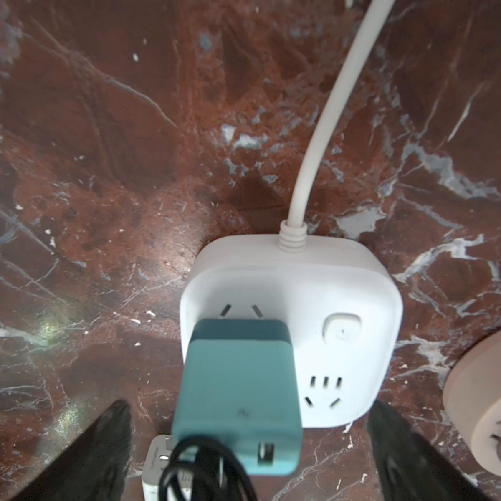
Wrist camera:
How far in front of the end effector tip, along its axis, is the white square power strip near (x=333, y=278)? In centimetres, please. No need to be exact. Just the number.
4

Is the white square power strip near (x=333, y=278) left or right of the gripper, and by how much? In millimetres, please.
right 37

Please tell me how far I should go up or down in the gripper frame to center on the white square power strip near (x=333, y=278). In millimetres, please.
up 27

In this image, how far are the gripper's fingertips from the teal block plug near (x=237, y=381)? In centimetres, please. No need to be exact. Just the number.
1

